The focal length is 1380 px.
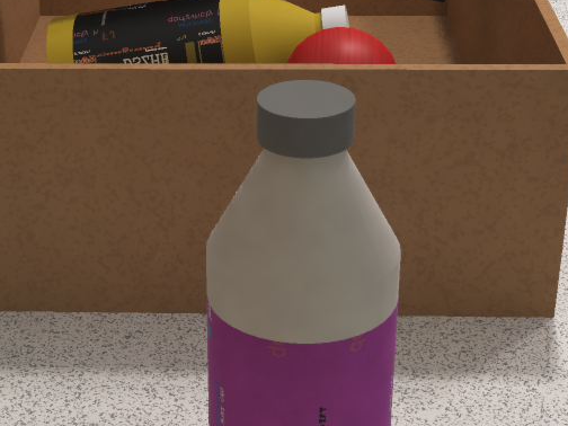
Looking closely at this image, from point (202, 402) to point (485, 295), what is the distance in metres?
0.143

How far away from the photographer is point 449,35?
94.8cm

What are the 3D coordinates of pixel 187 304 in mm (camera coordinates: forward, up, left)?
(631, -42, 44)

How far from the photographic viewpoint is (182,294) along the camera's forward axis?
629 millimetres

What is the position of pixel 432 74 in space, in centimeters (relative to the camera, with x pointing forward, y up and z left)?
(58.0, 5.7, -6.1)

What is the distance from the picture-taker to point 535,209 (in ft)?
1.998

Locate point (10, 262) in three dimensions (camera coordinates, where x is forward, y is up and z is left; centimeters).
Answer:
(62.0, -2.2, 12.4)

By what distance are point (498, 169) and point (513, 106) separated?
3.0 cm

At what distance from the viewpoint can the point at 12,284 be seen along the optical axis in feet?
2.053

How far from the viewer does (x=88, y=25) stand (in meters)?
0.764

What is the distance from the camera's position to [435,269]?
0.623 meters

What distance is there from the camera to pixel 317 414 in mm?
440

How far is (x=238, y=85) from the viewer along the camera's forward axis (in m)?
0.581

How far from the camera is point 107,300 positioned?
63.0 cm
